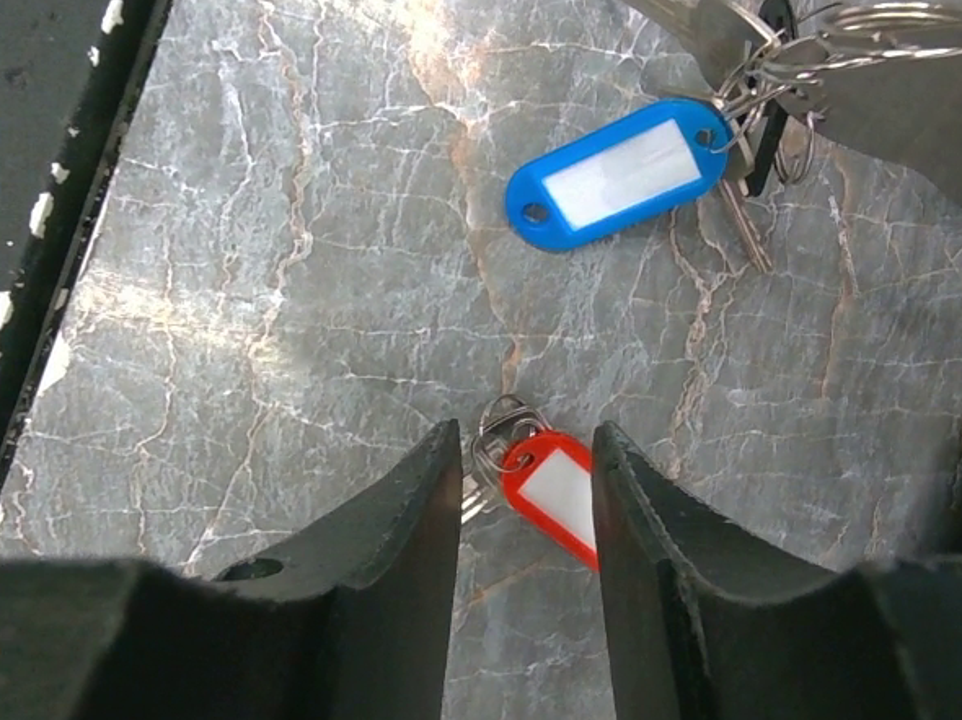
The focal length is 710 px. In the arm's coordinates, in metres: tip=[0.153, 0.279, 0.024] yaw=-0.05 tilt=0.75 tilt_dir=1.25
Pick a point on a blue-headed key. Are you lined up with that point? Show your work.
Blue-headed key: pixel (612, 176)
Spot straight below the gripper: (508, 413)
Error right in the picture ≈ 0.018 m
Error up in the picture ≈ 0.053 m
Picture right, in the arm's axes = (cos(yaw), sin(yaw)) = (cos(-0.05), sin(-0.05)) = (0.999, -0.050)
Picture up, in the arm's axes = (-sin(yaw), cos(yaw)) = (0.050, 0.999)
Move = error right * picture right + error up * picture up = 0.018 * (0.999, -0.050) + 0.053 * (0.050, 0.999) = (0.021, 0.052) m
Target = tip + move = (0.153, 0.279) + (0.021, 0.052) = (0.174, 0.331) m
Length of the move = sqrt(0.021^2 + 0.052^2) = 0.056 m
Lined up (within 0.02 m)? 0.056 >= 0.02, so no
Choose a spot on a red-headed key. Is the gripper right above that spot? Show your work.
Red-headed key: pixel (558, 491)
Spot straight below the gripper: (508, 413)
Error right in the picture ≈ 0.012 m
Error up in the picture ≈ -0.019 m
Picture right, in the arm's axes = (cos(yaw), sin(yaw)) = (cos(-0.05), sin(-0.05)) = (0.999, -0.050)
Picture up, in the arm's axes = (-sin(yaw), cos(yaw)) = (0.050, 0.999)
Move = error right * picture right + error up * picture up = 0.012 * (0.999, -0.050) + (-0.019) * (0.050, 0.999) = (0.011, -0.020) m
Target = tip + move = (0.153, 0.279) + (0.011, -0.020) = (0.164, 0.259) m
Length of the move = sqrt(0.011^2 + (-0.020)^2) = 0.023 m
Lined up (within 0.02 m)? 0.023 >= 0.02, so no
